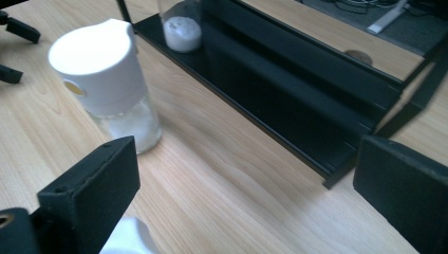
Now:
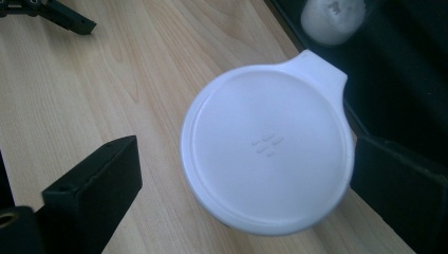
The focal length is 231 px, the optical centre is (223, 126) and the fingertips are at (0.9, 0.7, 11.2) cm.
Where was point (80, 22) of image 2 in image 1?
[9, 72]
